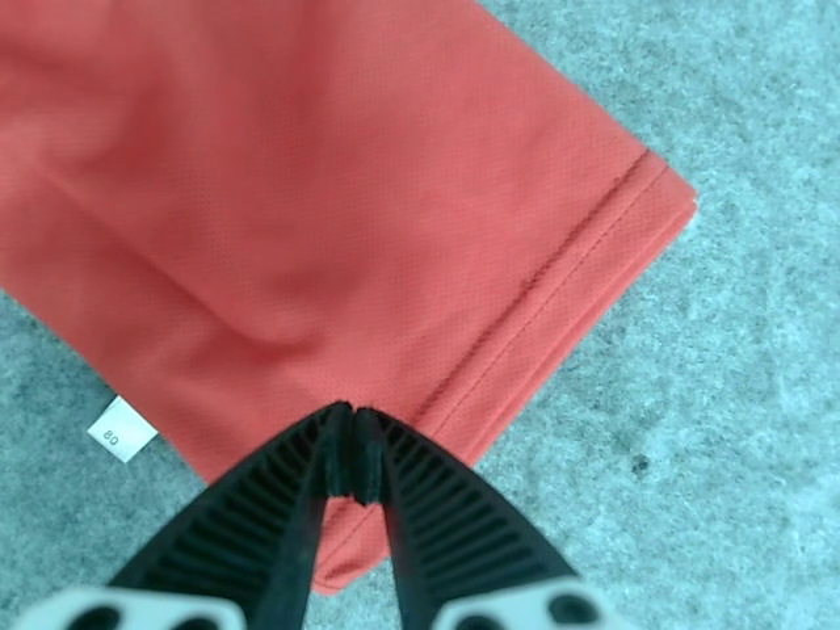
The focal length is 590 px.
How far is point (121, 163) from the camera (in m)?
0.169
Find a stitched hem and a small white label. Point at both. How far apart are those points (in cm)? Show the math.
Stitched hem: pixel (578, 256), depth ≈ 16.8 cm
Small white label: pixel (122, 428), depth ≈ 17.1 cm
Offset in the image plane ≈ 13.8 cm
Depth offset = 17.1 - 16.8 = 0.3 cm
Total distance = √(offset in the image plane² + depth offset²) = √(13.8² + 0.3²) = 13.8 cm
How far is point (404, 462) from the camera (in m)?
0.102
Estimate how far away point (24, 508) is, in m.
0.169
